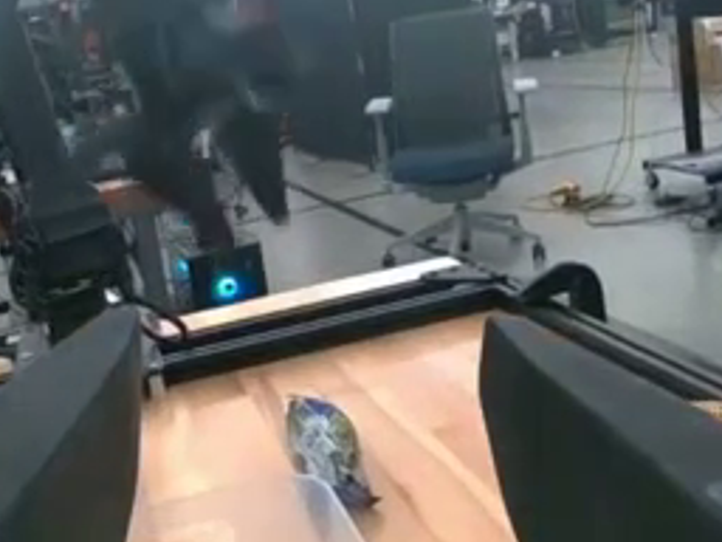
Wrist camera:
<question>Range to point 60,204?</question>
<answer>0.703m from the camera.</answer>
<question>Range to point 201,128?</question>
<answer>0.529m from the camera.</answer>
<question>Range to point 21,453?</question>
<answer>0.068m from the camera.</answer>
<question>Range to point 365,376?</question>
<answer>0.727m from the camera.</answer>
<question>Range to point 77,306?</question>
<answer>0.726m from the camera.</answer>
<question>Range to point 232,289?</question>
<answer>2.801m from the camera.</answer>
